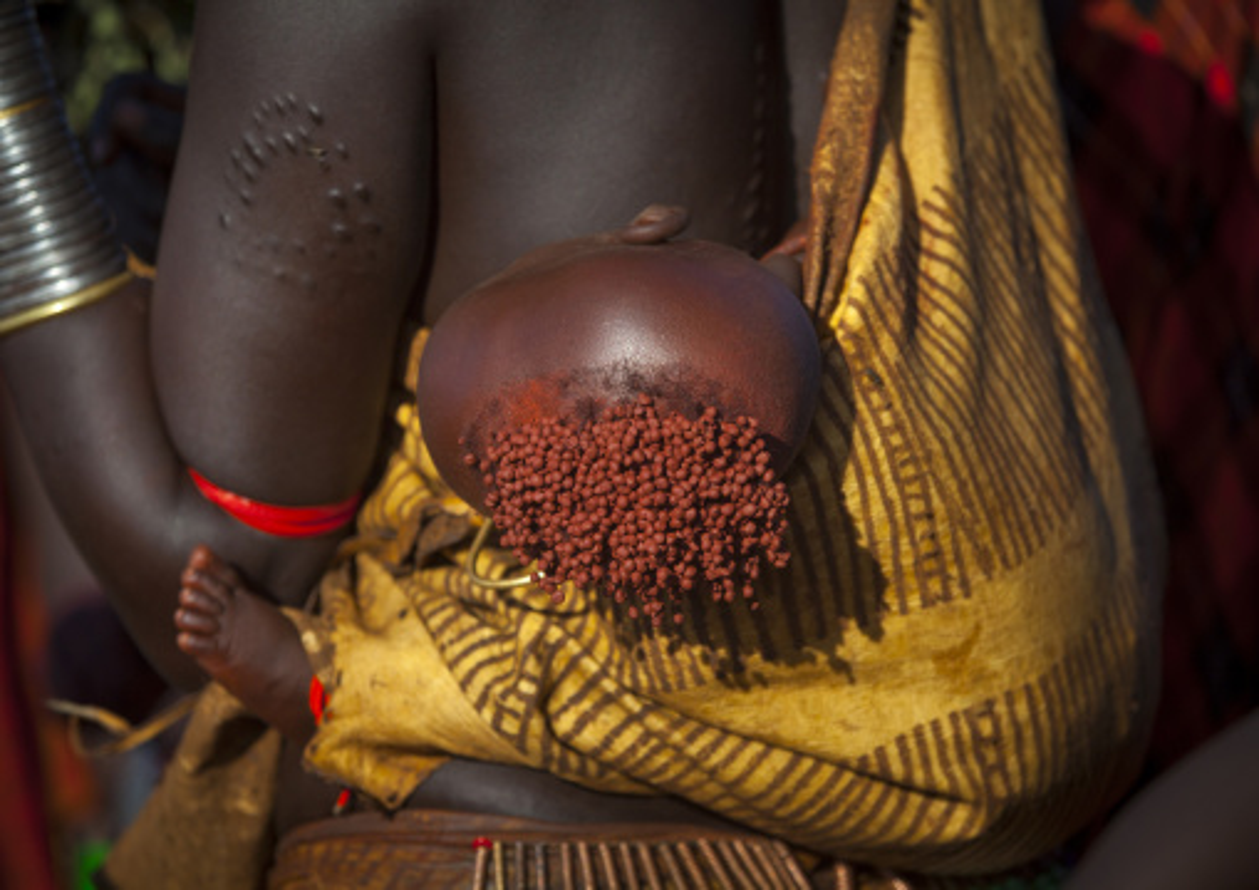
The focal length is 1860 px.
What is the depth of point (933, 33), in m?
0.90
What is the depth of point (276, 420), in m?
0.84
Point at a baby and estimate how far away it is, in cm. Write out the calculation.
Pixel: (583, 437)
Edges: (201, 665), (801, 308)
Apparent size = sqrt((801 - 201)^2 + (665 - 308)^2) = 698 px
Actual size: about 25.8 cm
Distance = focal length * actual size / apparent size = 1860 * 25.8 / 698 = 68.8 cm
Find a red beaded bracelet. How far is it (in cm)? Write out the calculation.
Pixel: (278, 514)
Edges: (201, 494), (348, 521)
Apparent size = sqrt((348 - 201)^2 + (521 - 494)^2) = 149 px
Actual size: about 7.1 cm
Distance = focal length * actual size / apparent size = 1860 * 7.1 / 149 = 88.6 cm
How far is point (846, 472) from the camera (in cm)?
77.9
